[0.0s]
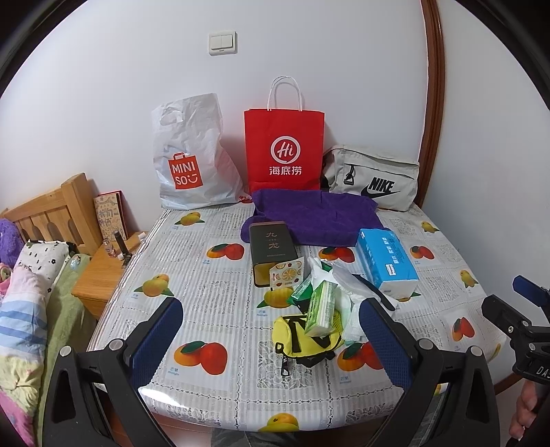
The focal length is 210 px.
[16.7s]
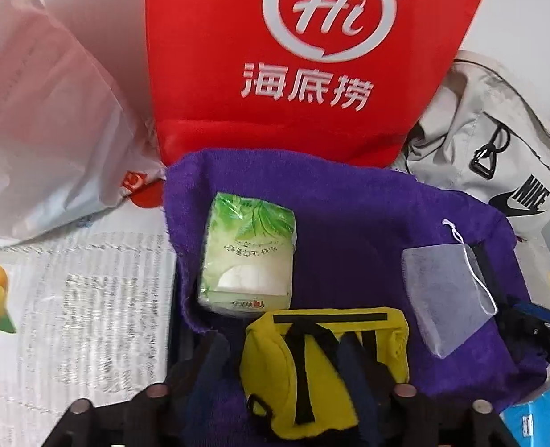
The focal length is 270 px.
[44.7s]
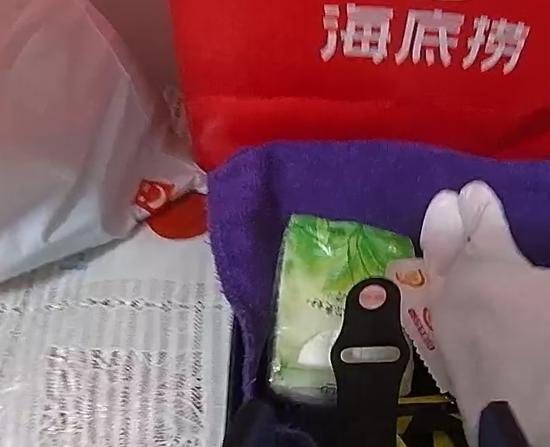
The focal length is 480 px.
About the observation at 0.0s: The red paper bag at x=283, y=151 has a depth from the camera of 57.5 cm.
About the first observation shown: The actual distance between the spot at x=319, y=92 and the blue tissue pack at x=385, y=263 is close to 57.4 cm.
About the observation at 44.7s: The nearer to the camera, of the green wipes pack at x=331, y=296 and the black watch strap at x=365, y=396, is the black watch strap.
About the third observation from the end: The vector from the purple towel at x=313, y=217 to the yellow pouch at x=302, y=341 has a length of 35.6 cm.
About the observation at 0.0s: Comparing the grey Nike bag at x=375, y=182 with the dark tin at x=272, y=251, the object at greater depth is the grey Nike bag.
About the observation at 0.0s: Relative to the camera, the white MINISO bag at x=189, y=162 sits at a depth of 48.5 cm.
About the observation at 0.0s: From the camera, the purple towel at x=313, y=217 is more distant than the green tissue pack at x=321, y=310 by 29.6 cm.
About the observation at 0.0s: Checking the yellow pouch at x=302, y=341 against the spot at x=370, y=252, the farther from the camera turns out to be the spot at x=370, y=252.
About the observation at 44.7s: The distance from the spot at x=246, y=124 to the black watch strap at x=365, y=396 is 14.8 cm.
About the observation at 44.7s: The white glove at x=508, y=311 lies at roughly 13.6 cm from the camera.
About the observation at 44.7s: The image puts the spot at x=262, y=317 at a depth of 17.3 cm.
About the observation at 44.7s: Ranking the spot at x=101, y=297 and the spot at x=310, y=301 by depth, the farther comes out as the spot at x=101, y=297.
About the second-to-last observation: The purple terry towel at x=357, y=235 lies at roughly 21.2 cm from the camera.
